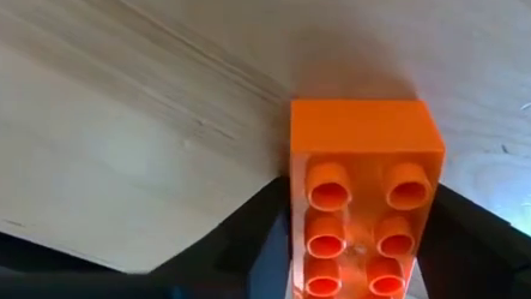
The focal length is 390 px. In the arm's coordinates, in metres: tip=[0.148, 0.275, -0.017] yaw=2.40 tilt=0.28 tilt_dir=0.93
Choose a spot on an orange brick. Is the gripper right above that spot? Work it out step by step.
Orange brick: at (363, 208)
Where the gripper would land: (357, 191)
Gap right in the picture ≈ -0.001 m
Gap up in the picture ≈ 0.015 m (as if seen from straight overhead; perspective puts the point's pixel below the landing spot)
Picture right, in the arm's axes = (cos(yaw), sin(yaw)) = (cos(2.40), sin(2.40)) = (-0.737, 0.675)
Picture up, in the arm's axes = (-sin(yaw), cos(yaw)) = (-0.675, -0.737)
Move = gap right * picture right + gap up * picture up = -0.001 * (-0.737, 0.675) + 0.015 * (-0.675, -0.737) = (-0.009, -0.012) m
Target = tip + move = (0.148, 0.275) + (-0.009, -0.012) = (0.139, 0.263) m
Length of the move = sqrt((-0.009)^2 + (-0.012)^2) = 0.015 m
Lined up (within 0.02 m)? 0.015 < 0.02, so yes
